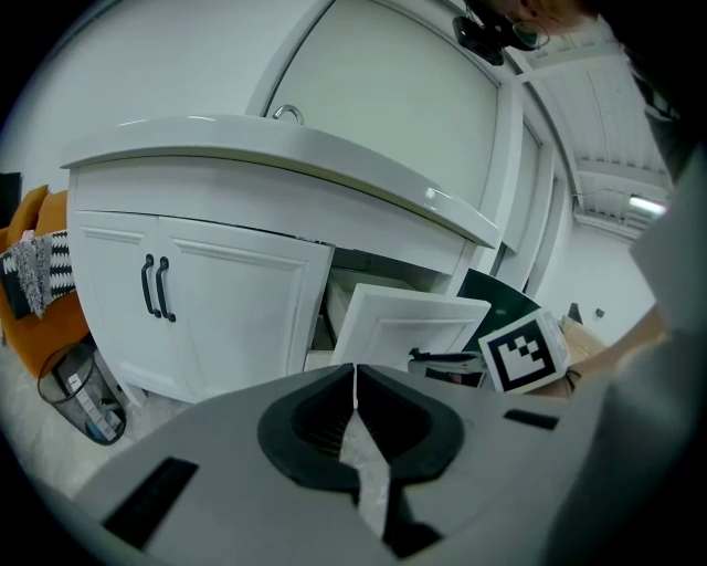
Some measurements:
<question>Point to any closed cabinet doors. (Use "n/a" if it's out of view.)</question>
<answer>(210, 310)</answer>
